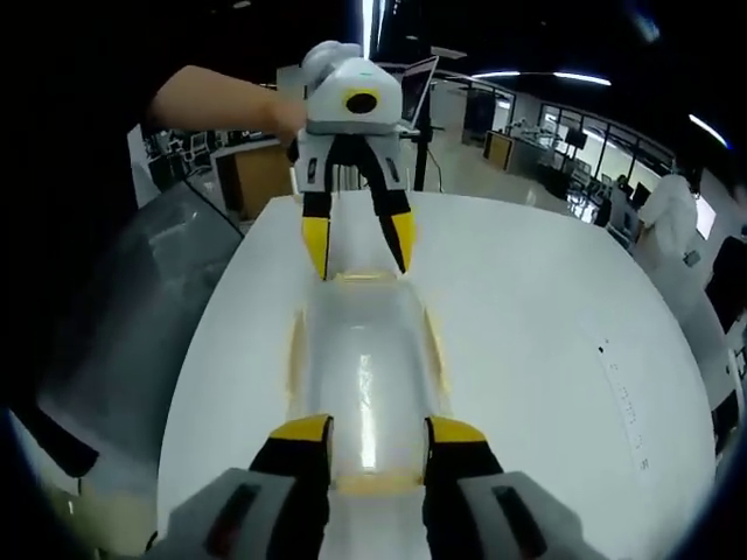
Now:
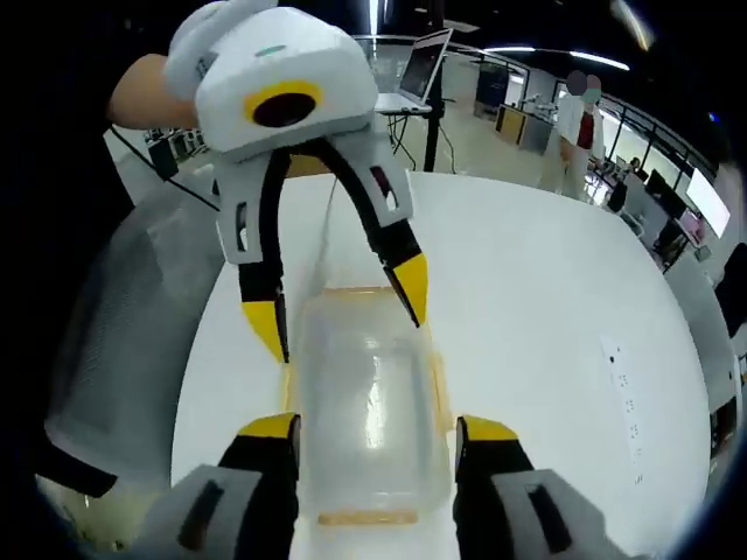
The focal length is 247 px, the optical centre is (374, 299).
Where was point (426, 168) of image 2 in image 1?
[416, 188]
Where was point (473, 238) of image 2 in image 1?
[460, 244]
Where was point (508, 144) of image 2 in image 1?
[495, 169]
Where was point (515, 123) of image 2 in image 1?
[502, 148]
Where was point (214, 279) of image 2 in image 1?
[216, 277]
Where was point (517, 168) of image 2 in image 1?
[504, 192]
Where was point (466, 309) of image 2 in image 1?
[456, 302]
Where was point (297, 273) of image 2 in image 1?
[298, 271]
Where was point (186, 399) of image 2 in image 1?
[183, 383]
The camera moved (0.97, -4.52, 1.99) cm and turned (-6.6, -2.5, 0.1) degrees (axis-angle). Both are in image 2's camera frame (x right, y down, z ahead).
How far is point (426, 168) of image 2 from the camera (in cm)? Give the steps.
Same point in image 1: (416, 188)
Lens distortion: too large to triangulate
Depth by eye ≈ 76.1 cm
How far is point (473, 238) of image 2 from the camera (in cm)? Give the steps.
Same point in image 1: (460, 244)
Lens distortion: too large to triangulate
Depth by eye ≈ 37.0 cm
